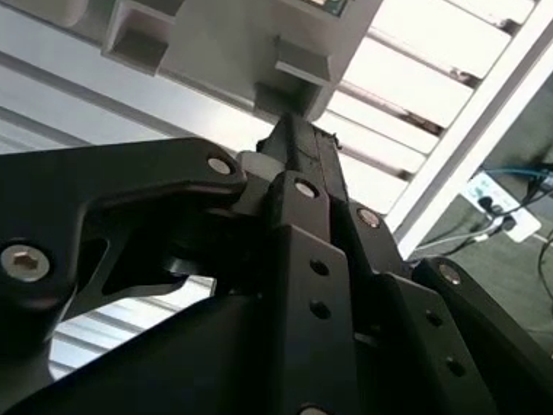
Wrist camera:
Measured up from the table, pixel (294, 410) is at 310mm.
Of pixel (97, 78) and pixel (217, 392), pixel (97, 78) is lower.
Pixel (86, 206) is 281mm above the table.
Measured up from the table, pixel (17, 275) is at 299mm.
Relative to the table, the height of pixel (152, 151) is 259mm.
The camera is 350mm above the table.
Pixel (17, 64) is 0mm above the table.
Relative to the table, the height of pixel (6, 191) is 285mm.
